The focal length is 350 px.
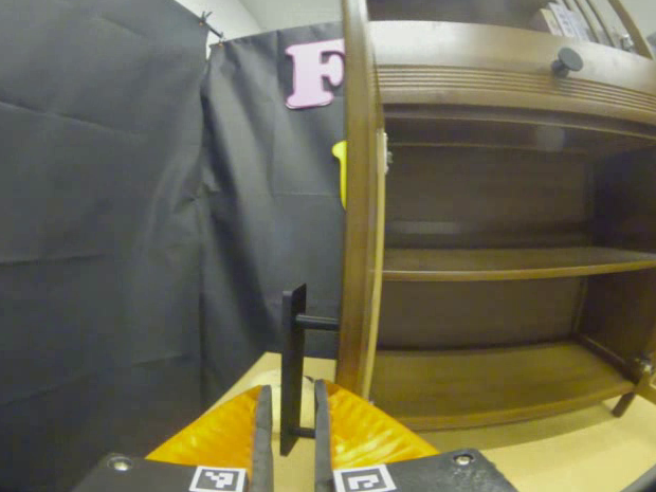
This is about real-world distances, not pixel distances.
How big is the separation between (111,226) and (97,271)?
0.143 metres

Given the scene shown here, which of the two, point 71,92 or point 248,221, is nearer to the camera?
point 71,92

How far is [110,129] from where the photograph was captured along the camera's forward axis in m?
0.731

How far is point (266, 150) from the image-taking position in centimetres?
111.7

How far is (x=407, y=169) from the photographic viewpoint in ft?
2.152

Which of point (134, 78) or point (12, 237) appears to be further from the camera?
point (134, 78)

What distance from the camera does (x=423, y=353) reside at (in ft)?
2.269

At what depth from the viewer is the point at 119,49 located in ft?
2.302

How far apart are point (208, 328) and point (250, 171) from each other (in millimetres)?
676

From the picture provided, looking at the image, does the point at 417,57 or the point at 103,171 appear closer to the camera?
the point at 417,57

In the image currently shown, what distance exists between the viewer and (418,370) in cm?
61.7

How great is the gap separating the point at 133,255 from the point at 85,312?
0.806 feet

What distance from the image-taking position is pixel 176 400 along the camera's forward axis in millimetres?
959

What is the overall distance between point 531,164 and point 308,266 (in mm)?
777

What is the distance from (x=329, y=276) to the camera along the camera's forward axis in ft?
3.717

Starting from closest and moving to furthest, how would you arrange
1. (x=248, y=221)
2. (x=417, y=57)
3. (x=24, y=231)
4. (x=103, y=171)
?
1. (x=417, y=57)
2. (x=24, y=231)
3. (x=103, y=171)
4. (x=248, y=221)

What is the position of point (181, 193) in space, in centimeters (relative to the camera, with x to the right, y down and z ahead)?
(-49.8, -19.9, 106.3)

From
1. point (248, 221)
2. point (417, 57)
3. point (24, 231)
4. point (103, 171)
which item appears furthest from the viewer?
point (248, 221)

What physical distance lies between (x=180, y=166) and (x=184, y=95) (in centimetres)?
32.1

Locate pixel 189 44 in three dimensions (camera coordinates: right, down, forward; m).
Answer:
(-0.538, -0.914, 1.053)

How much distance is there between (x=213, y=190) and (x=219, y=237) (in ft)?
0.636

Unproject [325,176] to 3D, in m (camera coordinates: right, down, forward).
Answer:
(-0.006, -0.261, 1.099)

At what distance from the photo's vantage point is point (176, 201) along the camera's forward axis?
3.398ft
